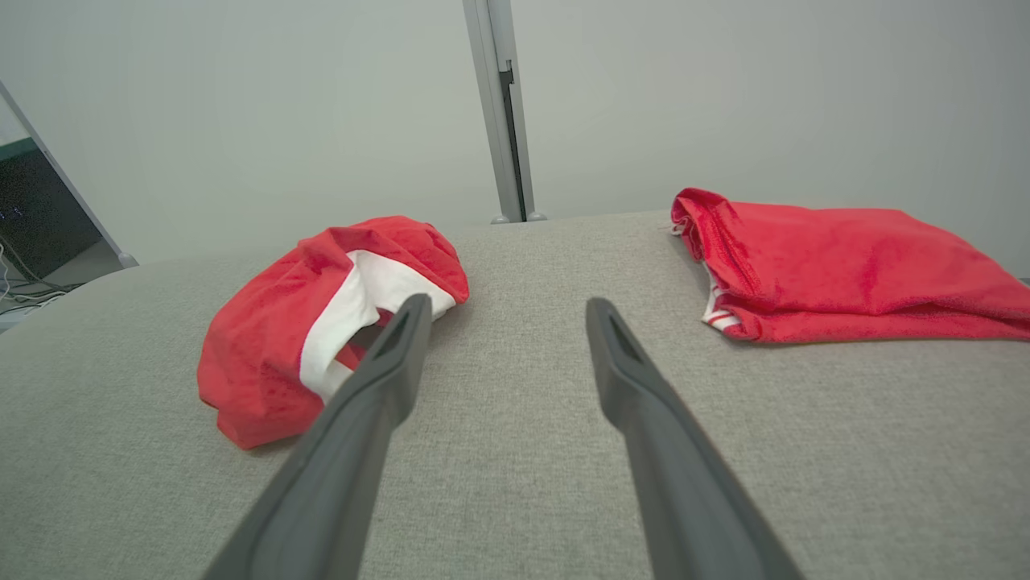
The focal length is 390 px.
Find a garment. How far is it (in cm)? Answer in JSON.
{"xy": [280, 359], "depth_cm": 19.8}
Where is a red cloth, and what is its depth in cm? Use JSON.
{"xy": [827, 275], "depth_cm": 25.3}
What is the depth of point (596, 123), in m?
0.629
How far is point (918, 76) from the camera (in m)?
0.524
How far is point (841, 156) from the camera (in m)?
0.602
